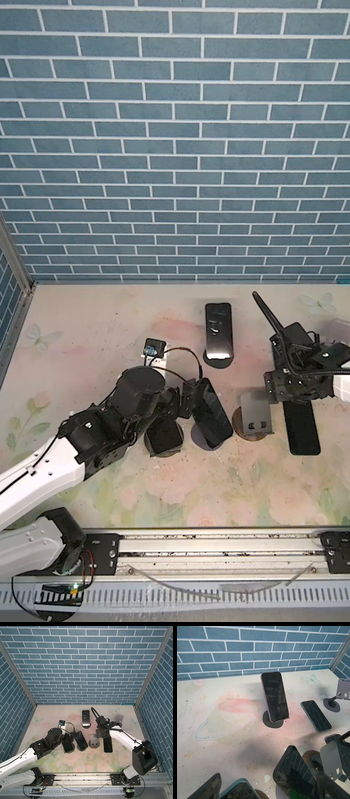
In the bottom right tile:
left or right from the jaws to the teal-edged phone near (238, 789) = left
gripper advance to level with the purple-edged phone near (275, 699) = 24.7 cm
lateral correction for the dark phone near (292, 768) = right
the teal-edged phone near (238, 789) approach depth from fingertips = 2.0 cm
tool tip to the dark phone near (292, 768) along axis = 6.3 cm
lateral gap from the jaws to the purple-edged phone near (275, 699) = 2.6 cm to the right
